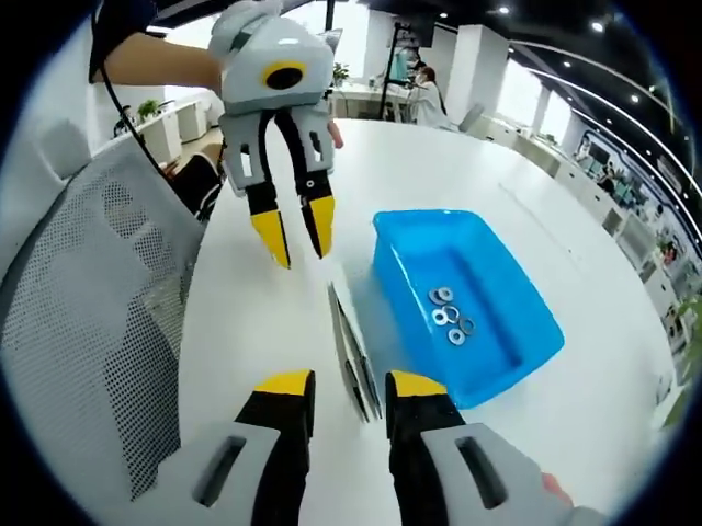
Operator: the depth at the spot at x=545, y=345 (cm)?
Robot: 13.4 centimeters
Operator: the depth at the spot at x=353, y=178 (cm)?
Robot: 35.5 centimeters
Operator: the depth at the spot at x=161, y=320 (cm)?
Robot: 17.4 centimeters
